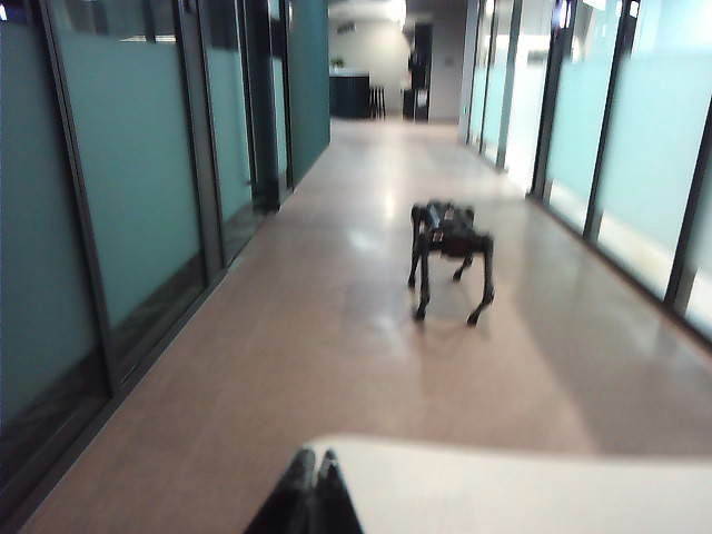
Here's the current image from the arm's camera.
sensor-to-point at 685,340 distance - 2.18 m
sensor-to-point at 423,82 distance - 7.10 m
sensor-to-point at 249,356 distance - 2.02 m
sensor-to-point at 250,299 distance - 2.51 m
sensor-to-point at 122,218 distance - 1.74 m
